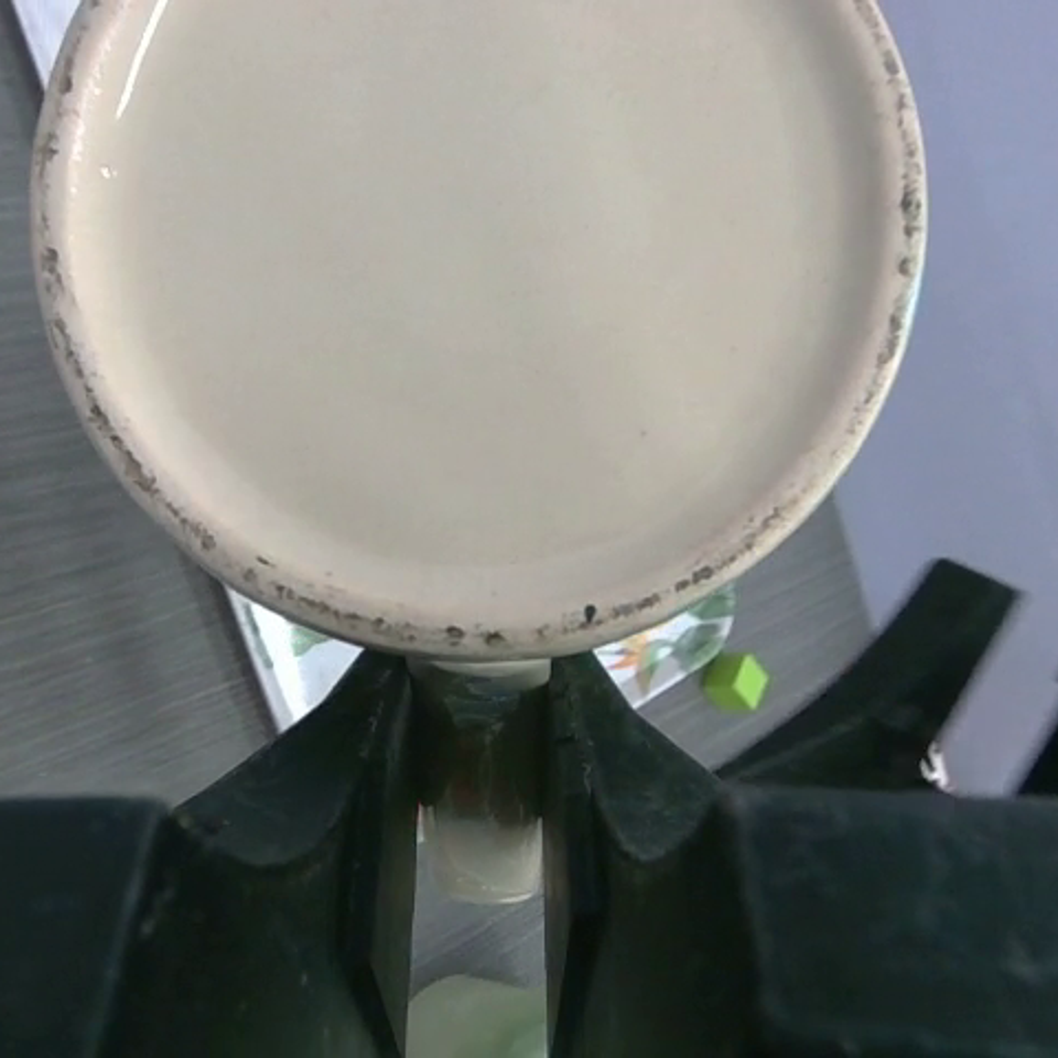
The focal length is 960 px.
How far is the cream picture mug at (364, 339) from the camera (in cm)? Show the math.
Actual size ≈ 6.9 cm
Edge pixels: (51, 339), (904, 339)
Size in the image = 904 − 51 = 853 px
Depth = focal length × actual size / size in the image = 960 × 6.9 / 853 = 7.8 cm
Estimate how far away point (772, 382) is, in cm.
7.7
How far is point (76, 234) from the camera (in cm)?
7.6
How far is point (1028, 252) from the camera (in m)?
0.60
